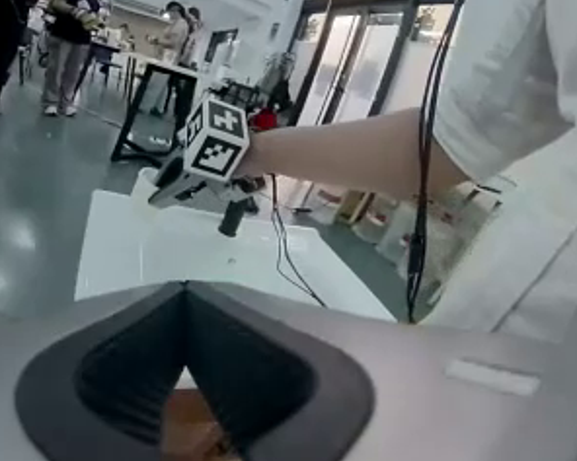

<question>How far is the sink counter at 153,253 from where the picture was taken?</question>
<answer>0.50 metres</answer>
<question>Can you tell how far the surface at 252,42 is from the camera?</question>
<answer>5.25 metres</answer>
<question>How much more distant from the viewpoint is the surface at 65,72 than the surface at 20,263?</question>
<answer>0.99 metres</answer>
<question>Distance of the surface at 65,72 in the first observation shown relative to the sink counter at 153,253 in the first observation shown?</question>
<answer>2.43 metres</answer>
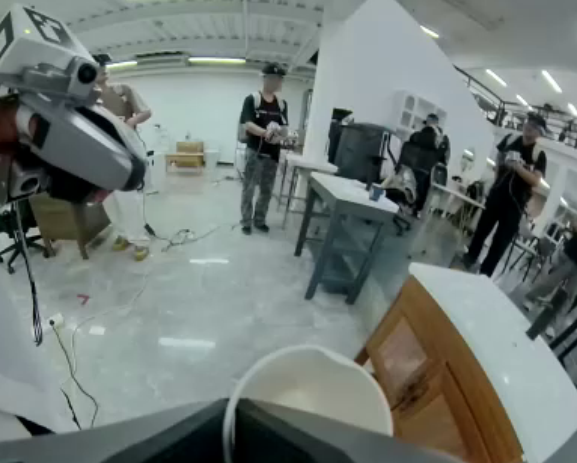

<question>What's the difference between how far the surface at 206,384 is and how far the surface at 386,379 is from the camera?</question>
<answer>0.21 metres</answer>
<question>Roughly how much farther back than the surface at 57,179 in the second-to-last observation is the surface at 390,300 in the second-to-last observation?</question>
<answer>0.72 metres</answer>
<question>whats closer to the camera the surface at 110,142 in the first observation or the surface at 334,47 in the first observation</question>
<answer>The surface at 110,142 in the first observation</answer>
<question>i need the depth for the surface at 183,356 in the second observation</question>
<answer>0.96 metres</answer>
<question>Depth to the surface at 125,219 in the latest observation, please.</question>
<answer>1.63 metres</answer>
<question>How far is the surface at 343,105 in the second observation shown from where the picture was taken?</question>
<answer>3.37 metres</answer>
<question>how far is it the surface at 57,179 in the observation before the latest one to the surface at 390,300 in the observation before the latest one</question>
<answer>2.05 metres</answer>
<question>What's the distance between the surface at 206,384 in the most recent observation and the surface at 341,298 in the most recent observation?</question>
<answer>1.22 metres</answer>
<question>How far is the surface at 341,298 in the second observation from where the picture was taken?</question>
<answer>1.75 metres</answer>
